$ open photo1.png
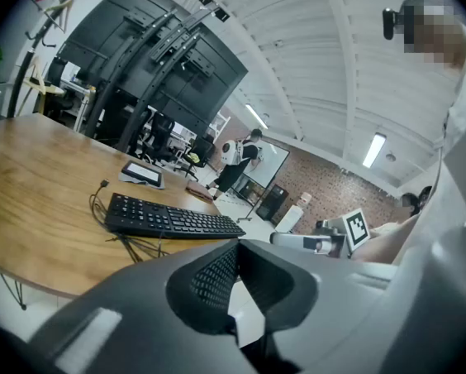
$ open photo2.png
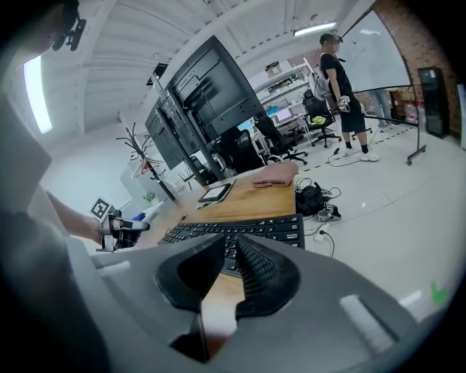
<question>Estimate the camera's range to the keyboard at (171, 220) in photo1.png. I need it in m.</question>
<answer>0.31</answer>
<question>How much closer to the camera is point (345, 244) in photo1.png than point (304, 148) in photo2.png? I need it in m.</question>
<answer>2.09</answer>
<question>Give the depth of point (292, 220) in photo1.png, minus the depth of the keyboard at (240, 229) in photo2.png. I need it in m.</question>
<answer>2.95</answer>
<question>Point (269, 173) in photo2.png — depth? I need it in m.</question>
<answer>0.38</answer>
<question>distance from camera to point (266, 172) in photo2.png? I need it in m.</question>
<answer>0.41</answer>
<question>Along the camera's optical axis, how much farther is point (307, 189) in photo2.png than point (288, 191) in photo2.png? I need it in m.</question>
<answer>0.82</answer>
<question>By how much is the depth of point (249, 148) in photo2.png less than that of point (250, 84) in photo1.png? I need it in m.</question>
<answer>1.10</answer>
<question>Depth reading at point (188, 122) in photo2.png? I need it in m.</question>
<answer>0.67</answer>
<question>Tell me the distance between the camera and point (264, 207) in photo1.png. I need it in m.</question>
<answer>3.64</answer>
